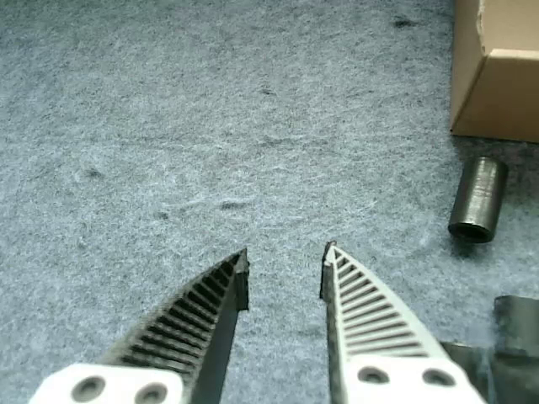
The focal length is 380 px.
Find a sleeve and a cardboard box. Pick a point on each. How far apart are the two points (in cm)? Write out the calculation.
Sleeve: at (478, 200), depth ≈ 15.8 cm
Cardboard box: at (497, 76), depth ≈ 14.7 cm
Offset across the image ≈ 4.8 cm
Depth offset = 15.8 - 14.7 = 1.1 cm
Total distance = √(offset across the image² + depth offset²) = √(4.8² + 1.1²) = 4.9 cm
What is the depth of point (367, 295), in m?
0.098
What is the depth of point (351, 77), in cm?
21.6
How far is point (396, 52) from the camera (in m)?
0.218
